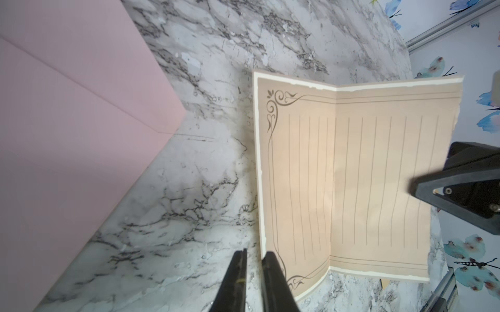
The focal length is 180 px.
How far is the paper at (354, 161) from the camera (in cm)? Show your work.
True size: about 17.4 cm
Endpoints: (352, 273), (357, 84)
Size in the image = sqrt((357 - 352)^2 + (273 - 84)^2) = 189 px
Distance from the camera = focal length * true size / size in the image = 180 * 17.4 / 189 = 16.6 cm
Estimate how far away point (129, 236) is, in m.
0.099
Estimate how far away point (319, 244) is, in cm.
16.7
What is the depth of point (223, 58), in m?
0.154
